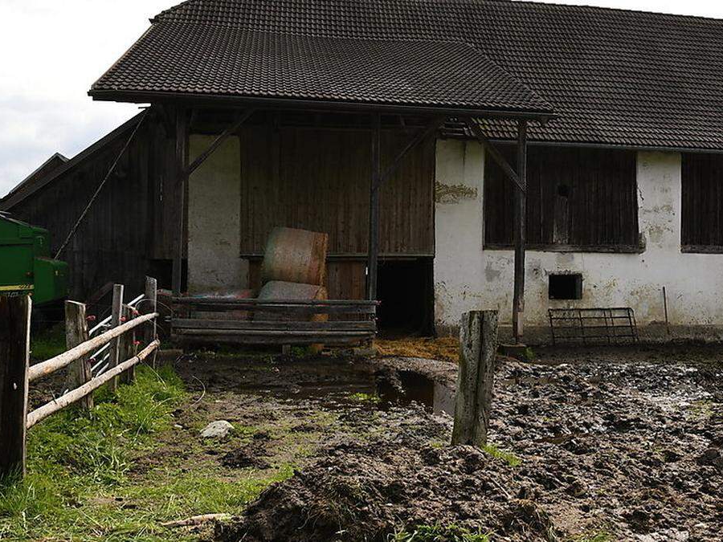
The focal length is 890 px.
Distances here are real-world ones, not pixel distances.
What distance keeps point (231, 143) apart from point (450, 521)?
39.5 ft

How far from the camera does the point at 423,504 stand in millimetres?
4438

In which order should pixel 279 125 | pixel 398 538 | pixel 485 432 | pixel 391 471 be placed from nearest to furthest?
pixel 398 538 → pixel 391 471 → pixel 485 432 → pixel 279 125

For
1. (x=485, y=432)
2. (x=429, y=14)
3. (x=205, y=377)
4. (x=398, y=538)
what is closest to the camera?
(x=398, y=538)

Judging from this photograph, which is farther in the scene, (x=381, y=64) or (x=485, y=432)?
(x=381, y=64)

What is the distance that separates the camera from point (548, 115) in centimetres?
1426

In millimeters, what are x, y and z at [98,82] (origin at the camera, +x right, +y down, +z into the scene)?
(-3831, -2752, 13097)

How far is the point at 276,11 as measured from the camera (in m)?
19.2

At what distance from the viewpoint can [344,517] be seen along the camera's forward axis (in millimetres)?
4200

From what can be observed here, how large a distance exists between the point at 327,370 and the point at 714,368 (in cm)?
592

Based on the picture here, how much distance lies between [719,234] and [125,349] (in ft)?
43.2

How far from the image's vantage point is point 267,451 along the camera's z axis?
22.2 ft

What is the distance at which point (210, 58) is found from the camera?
50.4ft

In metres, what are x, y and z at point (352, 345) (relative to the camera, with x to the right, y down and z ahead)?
(-0.14, 1.16, 13.87)

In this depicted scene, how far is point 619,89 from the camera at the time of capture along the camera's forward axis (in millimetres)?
18890

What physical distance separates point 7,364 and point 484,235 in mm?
12532

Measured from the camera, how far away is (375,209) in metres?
14.2

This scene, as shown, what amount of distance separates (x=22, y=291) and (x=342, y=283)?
5220 mm

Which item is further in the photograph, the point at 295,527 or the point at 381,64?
the point at 381,64

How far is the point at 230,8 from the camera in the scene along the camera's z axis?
62.1 feet

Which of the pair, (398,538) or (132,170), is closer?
(398,538)

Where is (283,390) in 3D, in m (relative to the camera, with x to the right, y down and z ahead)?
(-0.91, 1.41, 10.54)

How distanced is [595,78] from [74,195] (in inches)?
434
